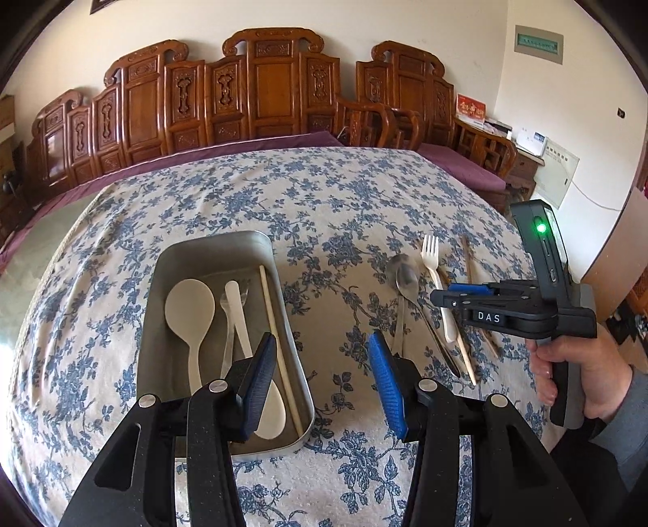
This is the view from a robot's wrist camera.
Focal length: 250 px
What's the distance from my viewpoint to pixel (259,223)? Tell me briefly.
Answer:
Pixel (259,223) sits 35.3cm from the camera.
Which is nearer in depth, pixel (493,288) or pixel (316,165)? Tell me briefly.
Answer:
Comparing pixel (493,288) and pixel (316,165), the smaller distance from the camera belongs to pixel (493,288).
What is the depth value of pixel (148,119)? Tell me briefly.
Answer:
The distance from the camera to pixel (148,119) is 84.7cm.
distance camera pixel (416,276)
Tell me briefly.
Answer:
Relative to the camera, pixel (416,276) sits at a depth of 28.1cm.
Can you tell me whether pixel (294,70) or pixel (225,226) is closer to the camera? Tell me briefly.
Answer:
Of the two, pixel (294,70) and pixel (225,226), the one nearest the camera is pixel (225,226).
